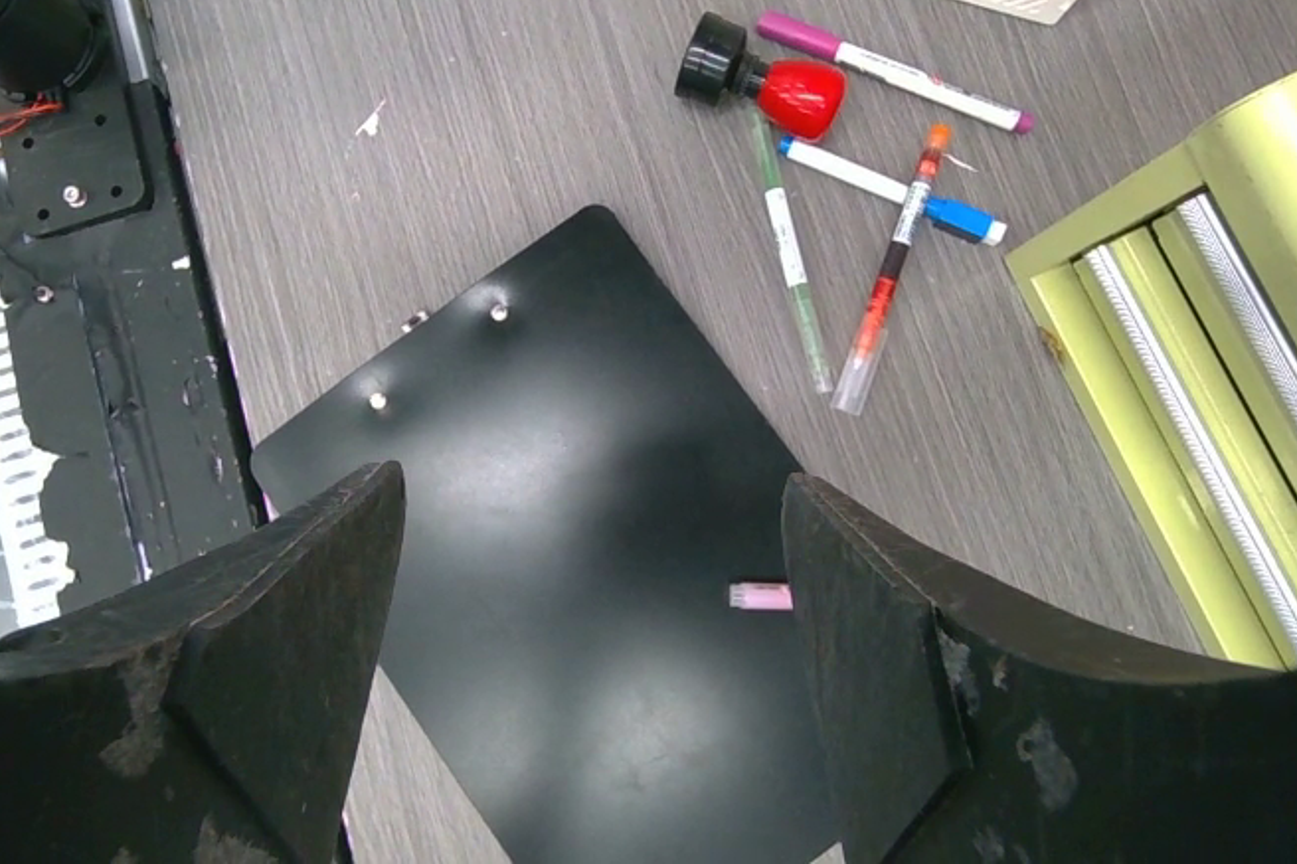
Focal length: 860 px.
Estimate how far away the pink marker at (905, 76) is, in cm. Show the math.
True size ≈ 14.4 cm
Endpoints: (758, 20), (1033, 125)
Apparent size = √((1033 − 758)² + (125 − 20)²) = 294 px
Distance from the camera = focal length × true size ÷ apparent size = 860 × 14.4 ÷ 294 = 42.1 cm
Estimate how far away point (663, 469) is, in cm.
40.7
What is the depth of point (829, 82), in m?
0.396
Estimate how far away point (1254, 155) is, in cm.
24.0
